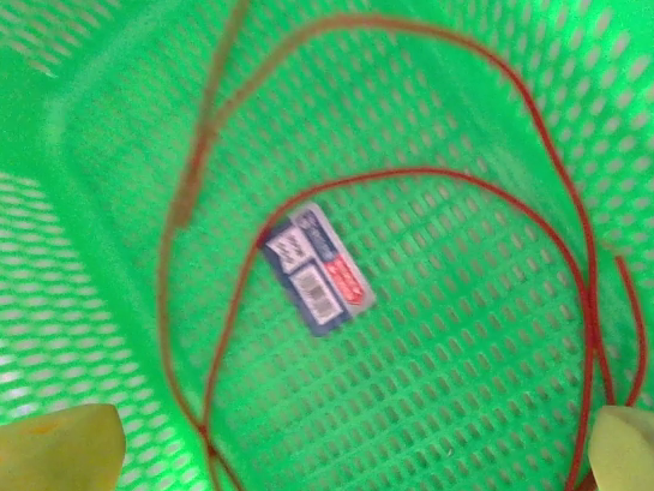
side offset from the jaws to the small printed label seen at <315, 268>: 2 centimetres to the left
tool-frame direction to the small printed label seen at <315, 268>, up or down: down
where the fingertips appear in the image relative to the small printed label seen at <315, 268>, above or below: below
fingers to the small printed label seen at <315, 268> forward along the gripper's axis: 12 centimetres
